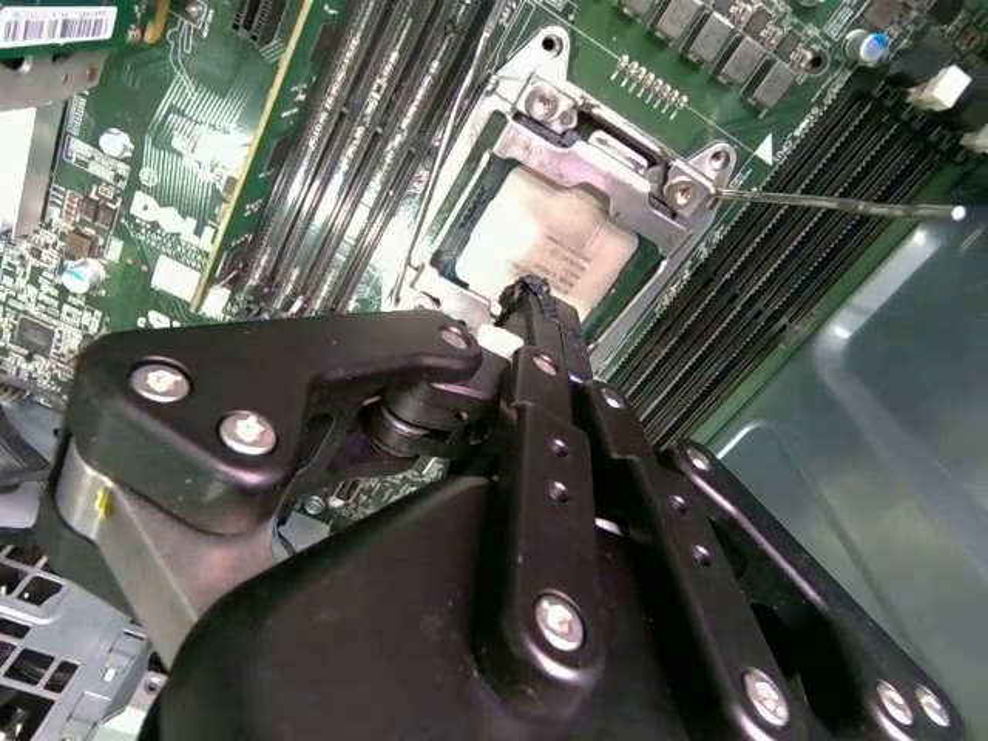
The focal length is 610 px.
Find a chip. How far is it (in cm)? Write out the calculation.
Position in the image: (544, 230)
Opposite edges: (481, 216), (612, 285)
Span in pixels = √((612 − 481)² + (285 − 216)²) = 148 px
Physical span ≈ 4.5 cm
Depth = focal length × physical span ÷ span in pixels = 610 × 4.5 ÷ 148 = 18.5 cm
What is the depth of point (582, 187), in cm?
17.0
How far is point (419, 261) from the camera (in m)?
0.188
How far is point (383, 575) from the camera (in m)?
0.069
